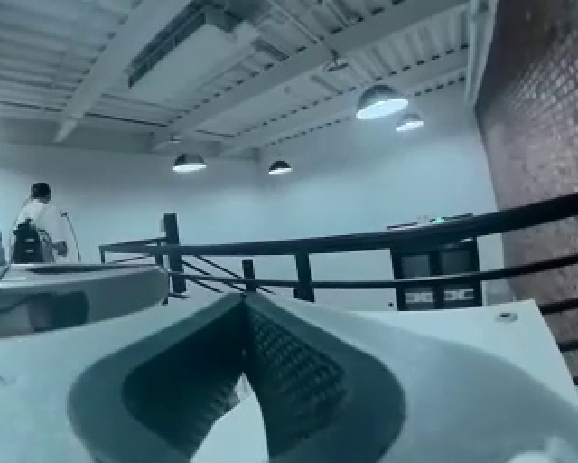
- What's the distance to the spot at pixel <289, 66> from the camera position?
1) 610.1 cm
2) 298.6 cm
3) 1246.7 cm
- 2
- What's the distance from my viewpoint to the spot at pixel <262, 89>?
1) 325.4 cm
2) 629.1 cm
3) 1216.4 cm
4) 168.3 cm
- 1
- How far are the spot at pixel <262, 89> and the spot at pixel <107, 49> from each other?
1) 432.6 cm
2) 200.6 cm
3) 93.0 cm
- 2
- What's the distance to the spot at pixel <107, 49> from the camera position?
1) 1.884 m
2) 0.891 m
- 1
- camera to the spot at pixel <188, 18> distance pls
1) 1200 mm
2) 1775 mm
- 2
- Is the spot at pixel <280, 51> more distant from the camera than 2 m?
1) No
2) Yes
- 2
